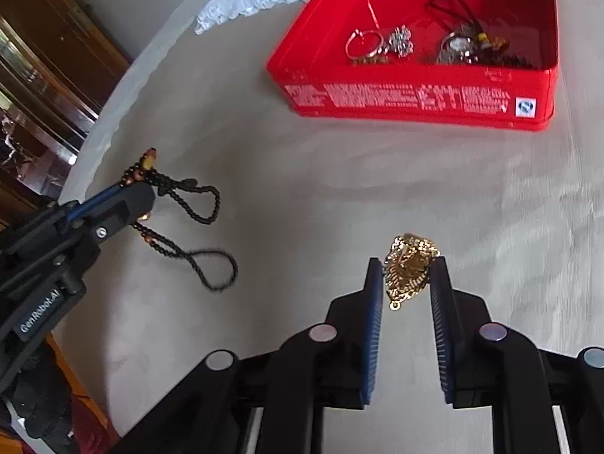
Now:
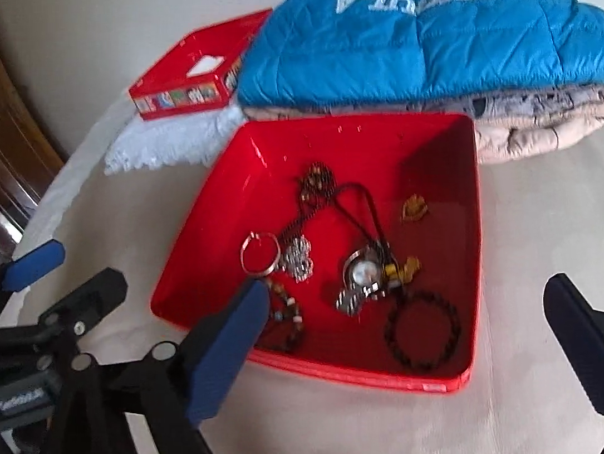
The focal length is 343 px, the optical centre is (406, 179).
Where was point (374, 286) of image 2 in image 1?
[468, 53]
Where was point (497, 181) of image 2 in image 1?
out of view
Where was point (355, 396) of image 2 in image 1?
[453, 132]
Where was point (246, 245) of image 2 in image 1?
[351, 40]
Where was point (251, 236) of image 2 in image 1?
[356, 33]
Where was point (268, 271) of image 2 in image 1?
[372, 54]
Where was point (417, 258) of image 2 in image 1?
[503, 38]
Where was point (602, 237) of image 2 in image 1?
out of view
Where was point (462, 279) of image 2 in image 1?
[541, 51]
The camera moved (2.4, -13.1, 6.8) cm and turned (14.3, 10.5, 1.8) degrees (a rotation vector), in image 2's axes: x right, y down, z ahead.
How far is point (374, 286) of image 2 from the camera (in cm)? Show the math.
Match in image 1: (468, 53)
Lens distortion: too large to triangulate
Estimated depth: about 27.1 cm
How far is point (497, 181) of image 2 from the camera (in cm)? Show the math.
Match in image 1: out of view, so can't triangulate
Estimated depth: about 34.2 cm
